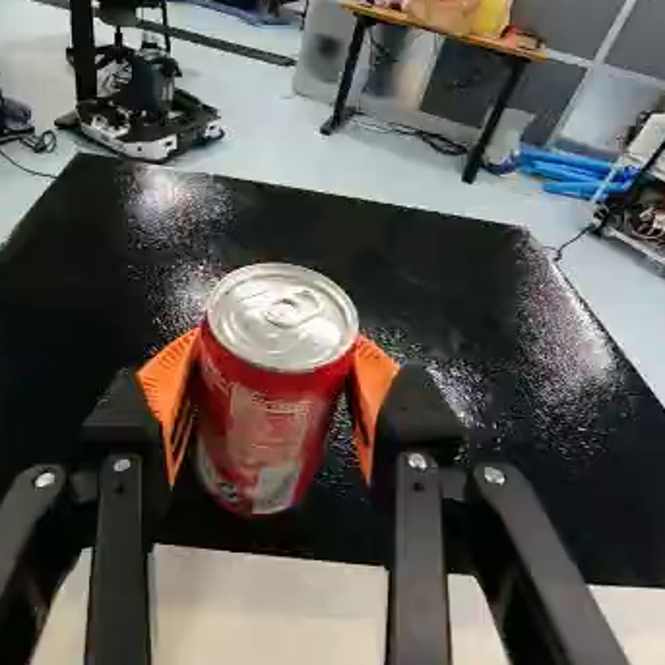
| the red drink can - width (cm) | 5.1 |
| the red drink can len (cm) | 10.9 |
| range to the red drink can (cm) | 16.7 |
